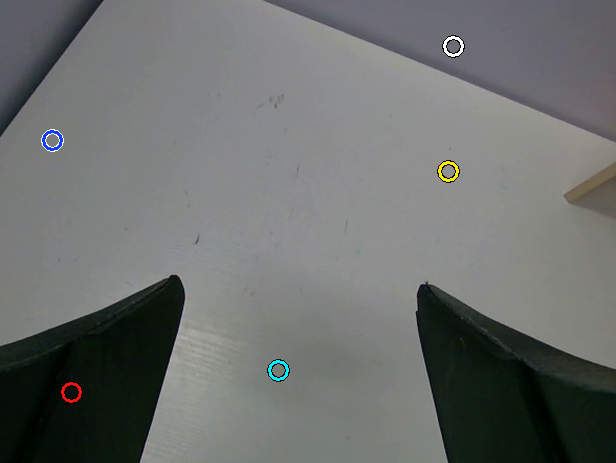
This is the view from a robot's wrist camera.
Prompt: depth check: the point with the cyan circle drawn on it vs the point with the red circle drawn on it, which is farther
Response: The more distant is the point with the cyan circle drawn on it.

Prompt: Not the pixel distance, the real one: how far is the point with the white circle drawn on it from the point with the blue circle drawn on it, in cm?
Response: My estimate is 54.0 cm.

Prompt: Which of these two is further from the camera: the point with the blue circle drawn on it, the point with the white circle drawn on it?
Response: Farther: the point with the white circle drawn on it

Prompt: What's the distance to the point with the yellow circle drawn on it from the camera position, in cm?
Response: Somewhere near 54.5 cm.

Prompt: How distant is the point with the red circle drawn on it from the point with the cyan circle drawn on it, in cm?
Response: Somewhere around 31.9 cm.

